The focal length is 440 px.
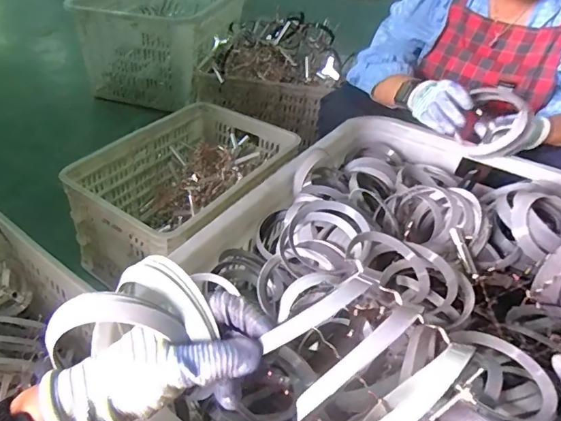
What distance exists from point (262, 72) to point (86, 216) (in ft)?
2.631

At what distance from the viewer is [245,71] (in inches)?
58.03

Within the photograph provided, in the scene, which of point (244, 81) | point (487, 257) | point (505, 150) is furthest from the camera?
point (244, 81)

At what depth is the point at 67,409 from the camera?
262 millimetres

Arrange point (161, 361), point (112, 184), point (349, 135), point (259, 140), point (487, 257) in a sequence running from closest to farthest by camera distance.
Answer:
1. point (161, 361)
2. point (487, 257)
3. point (349, 135)
4. point (112, 184)
5. point (259, 140)

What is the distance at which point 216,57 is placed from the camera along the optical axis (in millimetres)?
1466

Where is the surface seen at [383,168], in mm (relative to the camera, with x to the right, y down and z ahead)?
(186, -80, 884)

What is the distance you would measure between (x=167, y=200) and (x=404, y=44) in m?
0.711

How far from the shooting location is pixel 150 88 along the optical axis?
1771mm

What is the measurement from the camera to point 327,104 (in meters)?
1.092

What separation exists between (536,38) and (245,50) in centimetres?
79.5

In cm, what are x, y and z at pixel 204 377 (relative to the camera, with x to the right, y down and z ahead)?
(-4.8, 10.3, 26.9)

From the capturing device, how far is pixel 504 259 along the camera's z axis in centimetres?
72.0

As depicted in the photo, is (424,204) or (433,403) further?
(424,204)

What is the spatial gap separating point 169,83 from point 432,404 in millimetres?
1670

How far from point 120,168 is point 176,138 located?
8.26 inches

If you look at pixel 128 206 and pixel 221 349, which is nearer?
pixel 221 349

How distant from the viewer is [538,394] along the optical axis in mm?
538

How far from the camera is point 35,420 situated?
0.255 metres

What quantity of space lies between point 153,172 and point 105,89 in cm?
82.8

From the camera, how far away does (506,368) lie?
57.1 centimetres

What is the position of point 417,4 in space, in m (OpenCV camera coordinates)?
(0.290, -0.455, 1.033)

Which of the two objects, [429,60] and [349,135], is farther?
[429,60]
